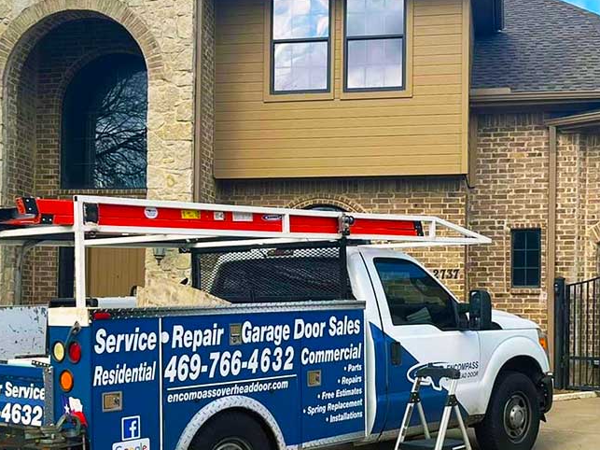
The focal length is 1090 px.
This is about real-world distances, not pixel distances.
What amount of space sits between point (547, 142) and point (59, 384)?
12.2 metres

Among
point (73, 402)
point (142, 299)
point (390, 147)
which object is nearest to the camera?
point (73, 402)

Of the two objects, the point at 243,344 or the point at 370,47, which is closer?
the point at 243,344

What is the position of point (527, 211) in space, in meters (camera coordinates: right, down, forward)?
(3.62, -0.22, 17.38)

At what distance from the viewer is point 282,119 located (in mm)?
16761

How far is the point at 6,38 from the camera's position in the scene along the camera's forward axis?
16.2 metres

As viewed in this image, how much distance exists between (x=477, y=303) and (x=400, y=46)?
26.8ft

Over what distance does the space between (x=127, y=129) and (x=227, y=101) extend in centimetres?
215

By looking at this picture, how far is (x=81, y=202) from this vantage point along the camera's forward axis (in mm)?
6343

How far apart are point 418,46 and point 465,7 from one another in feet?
2.94

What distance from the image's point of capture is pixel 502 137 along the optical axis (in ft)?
57.3

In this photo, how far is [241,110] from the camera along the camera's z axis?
16.9 metres

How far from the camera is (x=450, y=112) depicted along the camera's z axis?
53.3 ft

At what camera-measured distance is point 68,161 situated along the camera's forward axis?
18.2 meters

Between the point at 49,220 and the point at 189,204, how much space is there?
0.86 m

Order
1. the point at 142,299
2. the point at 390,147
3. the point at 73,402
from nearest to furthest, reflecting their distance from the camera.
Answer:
the point at 73,402 → the point at 142,299 → the point at 390,147

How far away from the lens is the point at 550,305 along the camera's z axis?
1718cm

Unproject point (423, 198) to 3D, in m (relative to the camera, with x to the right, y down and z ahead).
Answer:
(1.91, -0.42, 16.91)

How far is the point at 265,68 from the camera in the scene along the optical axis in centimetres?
1679

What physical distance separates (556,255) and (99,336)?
1196 cm

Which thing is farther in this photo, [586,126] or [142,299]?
[586,126]

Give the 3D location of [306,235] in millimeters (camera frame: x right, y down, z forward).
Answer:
(47, 75, 7937)

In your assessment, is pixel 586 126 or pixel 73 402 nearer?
pixel 73 402
